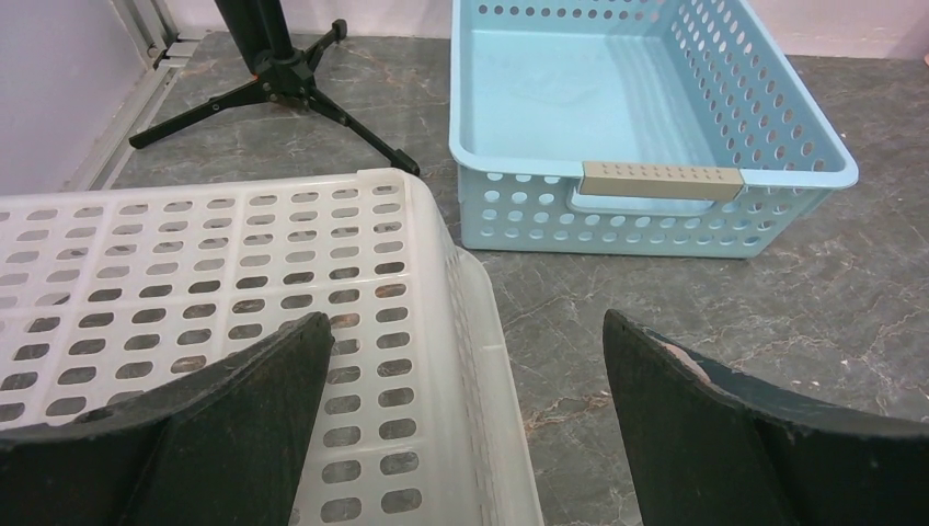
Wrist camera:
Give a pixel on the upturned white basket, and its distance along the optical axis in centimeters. (219, 252), 17 centimetres
